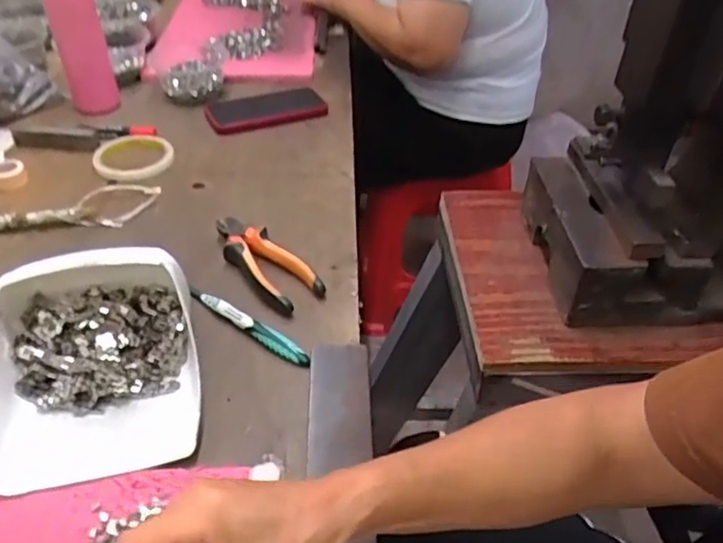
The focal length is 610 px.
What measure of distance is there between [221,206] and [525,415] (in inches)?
16.21

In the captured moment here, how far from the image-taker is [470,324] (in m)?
0.638

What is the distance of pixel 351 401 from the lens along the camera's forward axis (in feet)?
1.650

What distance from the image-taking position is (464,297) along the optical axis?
26.14 inches

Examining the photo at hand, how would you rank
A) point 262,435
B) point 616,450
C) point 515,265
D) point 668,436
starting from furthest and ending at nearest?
point 515,265
point 262,435
point 616,450
point 668,436

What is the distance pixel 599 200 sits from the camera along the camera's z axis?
0.663 metres

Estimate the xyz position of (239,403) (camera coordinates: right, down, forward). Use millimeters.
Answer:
(-100, 108, 505)

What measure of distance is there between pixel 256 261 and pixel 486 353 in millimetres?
246

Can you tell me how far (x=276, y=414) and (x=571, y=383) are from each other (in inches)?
11.79

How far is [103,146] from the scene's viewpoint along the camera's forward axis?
796 millimetres

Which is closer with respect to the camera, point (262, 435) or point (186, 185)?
point (262, 435)

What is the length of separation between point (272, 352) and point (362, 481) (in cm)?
21.6

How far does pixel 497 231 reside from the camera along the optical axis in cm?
74.7

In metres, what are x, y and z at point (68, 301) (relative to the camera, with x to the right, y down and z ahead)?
(-0.251, 0.026, 0.529)

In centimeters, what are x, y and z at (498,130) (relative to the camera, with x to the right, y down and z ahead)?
(28.4, -29.2, 126.7)

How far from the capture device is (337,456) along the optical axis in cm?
46.4

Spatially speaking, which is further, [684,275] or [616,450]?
[684,275]

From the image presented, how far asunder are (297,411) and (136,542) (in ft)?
0.661

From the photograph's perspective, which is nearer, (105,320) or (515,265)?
(105,320)

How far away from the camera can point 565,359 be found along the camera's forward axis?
1.955 ft

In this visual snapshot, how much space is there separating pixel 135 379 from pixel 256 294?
0.468 ft

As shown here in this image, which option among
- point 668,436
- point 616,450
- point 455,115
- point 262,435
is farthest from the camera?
point 455,115

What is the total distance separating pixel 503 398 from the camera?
0.622 metres
